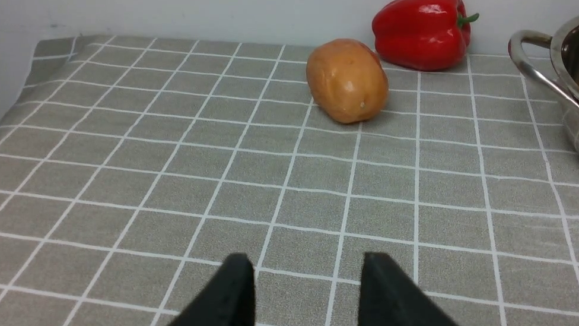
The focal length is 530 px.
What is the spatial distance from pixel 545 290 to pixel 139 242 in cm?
23.2

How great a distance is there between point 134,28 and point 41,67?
0.097 m

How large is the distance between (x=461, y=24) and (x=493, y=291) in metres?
0.261

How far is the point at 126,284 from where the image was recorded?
299 mm

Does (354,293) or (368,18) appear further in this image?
(368,18)

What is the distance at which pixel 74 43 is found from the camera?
543 mm

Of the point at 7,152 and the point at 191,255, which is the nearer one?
the point at 191,255

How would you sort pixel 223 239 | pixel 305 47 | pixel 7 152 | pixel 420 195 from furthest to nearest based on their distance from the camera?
1. pixel 305 47
2. pixel 7 152
3. pixel 420 195
4. pixel 223 239

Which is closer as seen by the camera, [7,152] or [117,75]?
[7,152]

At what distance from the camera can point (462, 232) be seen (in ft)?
1.074

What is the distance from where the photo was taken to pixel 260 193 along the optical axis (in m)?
0.358

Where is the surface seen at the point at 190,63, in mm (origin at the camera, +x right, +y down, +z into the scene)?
(-93, -93, 504)

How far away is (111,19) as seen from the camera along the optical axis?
54.4cm

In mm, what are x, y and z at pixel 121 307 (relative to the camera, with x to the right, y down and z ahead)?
(-89, 77, 287)

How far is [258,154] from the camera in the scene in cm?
39.2

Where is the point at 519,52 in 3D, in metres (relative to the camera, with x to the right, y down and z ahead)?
(0.153, -0.073, 0.355)

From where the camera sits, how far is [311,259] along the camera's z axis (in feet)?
1.021

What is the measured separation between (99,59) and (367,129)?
26.9cm

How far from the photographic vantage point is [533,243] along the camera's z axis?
1.047 ft

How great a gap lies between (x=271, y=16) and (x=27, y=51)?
0.268 meters

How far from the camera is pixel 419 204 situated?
13.72 inches

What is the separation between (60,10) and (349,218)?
1.271 ft

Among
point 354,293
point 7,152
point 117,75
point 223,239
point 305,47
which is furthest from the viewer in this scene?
point 305,47
